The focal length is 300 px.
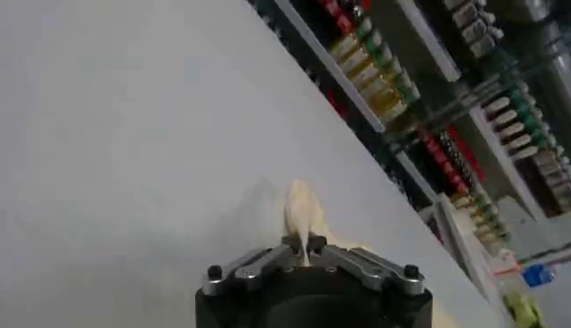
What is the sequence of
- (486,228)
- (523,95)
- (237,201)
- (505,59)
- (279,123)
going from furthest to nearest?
(486,228), (523,95), (505,59), (279,123), (237,201)

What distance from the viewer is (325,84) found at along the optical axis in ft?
4.79

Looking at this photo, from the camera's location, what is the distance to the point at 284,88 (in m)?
0.42

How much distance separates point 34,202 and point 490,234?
192.4 centimetres

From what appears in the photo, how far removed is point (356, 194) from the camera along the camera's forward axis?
42.7 cm

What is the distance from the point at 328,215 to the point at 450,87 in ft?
3.85

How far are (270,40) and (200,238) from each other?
15.49 inches

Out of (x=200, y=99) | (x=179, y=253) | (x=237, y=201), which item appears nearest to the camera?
(x=179, y=253)

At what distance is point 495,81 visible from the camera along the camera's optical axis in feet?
3.58

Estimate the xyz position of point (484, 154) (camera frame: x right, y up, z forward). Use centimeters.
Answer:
(112.8, 5.6, 167.2)

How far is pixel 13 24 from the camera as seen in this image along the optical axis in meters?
0.16

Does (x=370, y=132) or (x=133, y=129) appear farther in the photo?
(x=370, y=132)

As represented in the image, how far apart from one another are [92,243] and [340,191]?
0.977ft

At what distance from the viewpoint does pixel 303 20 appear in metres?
1.15

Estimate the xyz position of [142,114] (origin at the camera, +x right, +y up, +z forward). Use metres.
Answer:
(-0.094, 0.032, 0.194)

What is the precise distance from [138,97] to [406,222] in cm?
50.9

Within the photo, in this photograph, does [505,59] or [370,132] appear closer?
[505,59]

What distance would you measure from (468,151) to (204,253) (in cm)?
157.5

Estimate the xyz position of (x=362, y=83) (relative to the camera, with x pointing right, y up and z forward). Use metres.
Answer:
(0.332, 0.347, 1.277)

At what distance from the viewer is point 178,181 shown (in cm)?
18.9

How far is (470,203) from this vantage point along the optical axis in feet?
4.93

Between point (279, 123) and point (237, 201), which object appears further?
point (279, 123)

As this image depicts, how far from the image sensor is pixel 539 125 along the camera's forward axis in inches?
50.97
